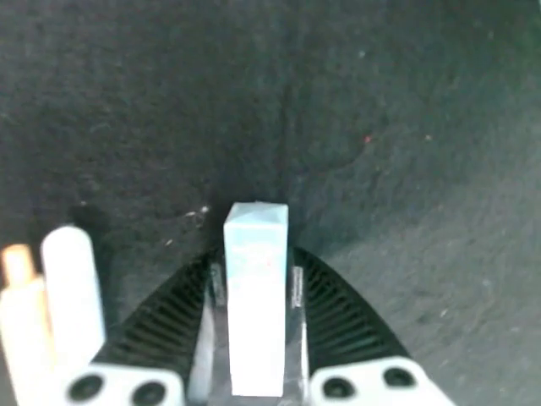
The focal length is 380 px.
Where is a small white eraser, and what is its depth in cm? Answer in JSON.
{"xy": [256, 226], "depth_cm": 10.3}
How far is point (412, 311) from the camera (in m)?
0.143
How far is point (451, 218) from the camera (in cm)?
13.0
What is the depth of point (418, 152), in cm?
11.9
